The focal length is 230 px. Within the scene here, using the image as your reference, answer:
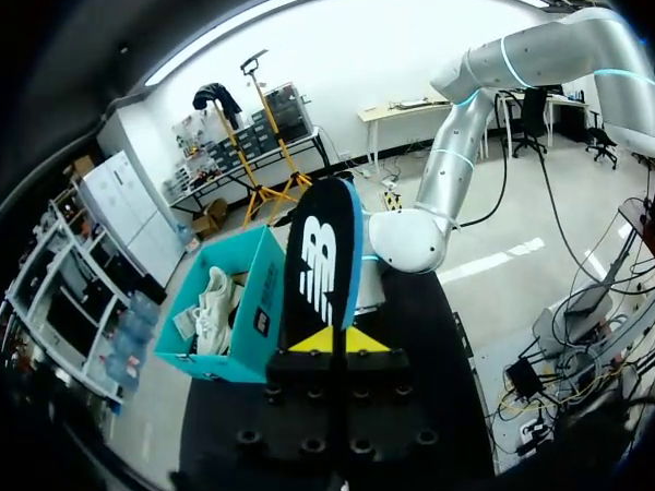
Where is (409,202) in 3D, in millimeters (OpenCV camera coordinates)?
(784, -413, 2074)

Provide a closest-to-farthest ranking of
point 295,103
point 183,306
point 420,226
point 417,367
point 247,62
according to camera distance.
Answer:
point 420,226 → point 417,367 → point 183,306 → point 247,62 → point 295,103

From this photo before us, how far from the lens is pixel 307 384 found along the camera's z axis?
0.243 feet

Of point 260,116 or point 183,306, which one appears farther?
point 260,116

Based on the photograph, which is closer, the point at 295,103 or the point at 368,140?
the point at 295,103

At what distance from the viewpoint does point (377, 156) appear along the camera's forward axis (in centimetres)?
296.1

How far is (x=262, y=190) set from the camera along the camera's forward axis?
9.081ft

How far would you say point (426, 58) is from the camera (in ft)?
6.54

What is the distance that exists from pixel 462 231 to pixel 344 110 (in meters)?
2.08

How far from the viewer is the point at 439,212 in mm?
384

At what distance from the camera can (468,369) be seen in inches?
12.63

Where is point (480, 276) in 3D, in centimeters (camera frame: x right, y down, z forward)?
(97.4, 19.9, 122.2)

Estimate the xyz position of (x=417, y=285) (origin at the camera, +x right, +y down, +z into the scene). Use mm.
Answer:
(212, 94, 508)

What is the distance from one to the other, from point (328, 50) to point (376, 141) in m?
1.37

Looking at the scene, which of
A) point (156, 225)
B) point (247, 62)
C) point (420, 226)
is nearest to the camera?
point (420, 226)

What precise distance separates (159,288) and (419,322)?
3.21 meters

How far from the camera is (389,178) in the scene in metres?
2.56

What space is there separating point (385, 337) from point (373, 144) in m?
2.76

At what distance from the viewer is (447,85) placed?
342 millimetres

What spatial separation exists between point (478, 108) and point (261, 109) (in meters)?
2.67

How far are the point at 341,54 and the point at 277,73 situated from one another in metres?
0.82

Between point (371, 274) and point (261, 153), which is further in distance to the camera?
point (261, 153)

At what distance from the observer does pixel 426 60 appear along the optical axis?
2.01 m
